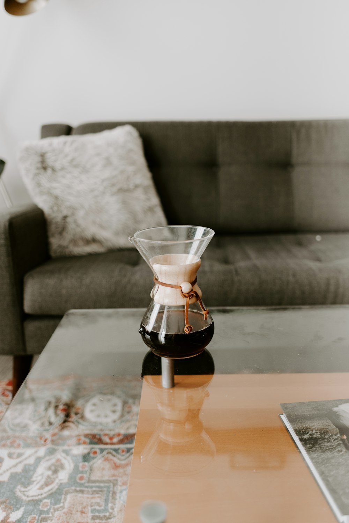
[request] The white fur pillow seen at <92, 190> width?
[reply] 52.2 cm
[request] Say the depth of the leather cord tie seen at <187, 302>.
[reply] 90.5 cm
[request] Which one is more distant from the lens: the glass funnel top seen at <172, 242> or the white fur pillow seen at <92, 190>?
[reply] the white fur pillow
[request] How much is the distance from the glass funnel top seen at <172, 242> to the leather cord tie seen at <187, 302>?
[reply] 10.1 cm
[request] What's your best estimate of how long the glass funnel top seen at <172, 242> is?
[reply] 13.3 cm
